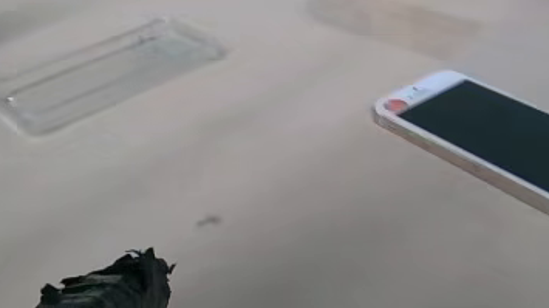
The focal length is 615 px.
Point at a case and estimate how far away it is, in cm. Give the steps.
Pixel: (105, 71)
Endpoints: (3, 118), (200, 33)
Size in the image = √((200 - 3)² + (118 - 33)²) = 215 px
Actual size ≈ 12.8 cm
Distance = focal length · actual size / size in the image = 615 · 12.8 / 215 = 36.6 cm
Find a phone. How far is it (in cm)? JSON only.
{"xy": [515, 144], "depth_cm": 25.4}
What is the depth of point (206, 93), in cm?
32.2
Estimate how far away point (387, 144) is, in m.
0.269
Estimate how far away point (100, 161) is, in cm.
28.1
